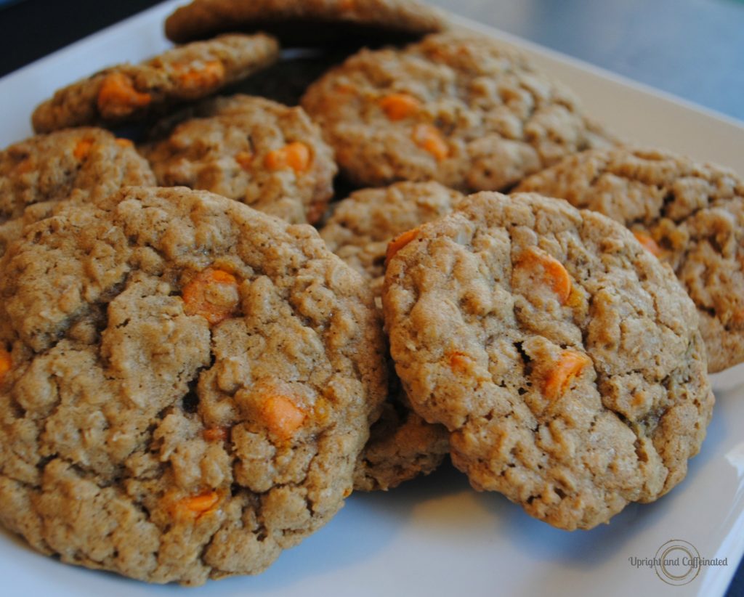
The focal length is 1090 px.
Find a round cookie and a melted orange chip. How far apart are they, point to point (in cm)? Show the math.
Round cookie: at (549, 356), depth ≈ 20.2 cm
Melted orange chip: at (211, 295), depth ≈ 20.3 cm
Difference in the image plane ≈ 6.3 cm
Depth difference = 20.3 - 20.2 = 0.1 cm
Distance = √(difference in the image plane² + depth difference²) = √(6.3² + 0.1²) = 6.3 cm
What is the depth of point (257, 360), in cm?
19.9
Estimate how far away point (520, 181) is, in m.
0.261
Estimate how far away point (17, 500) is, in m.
0.189
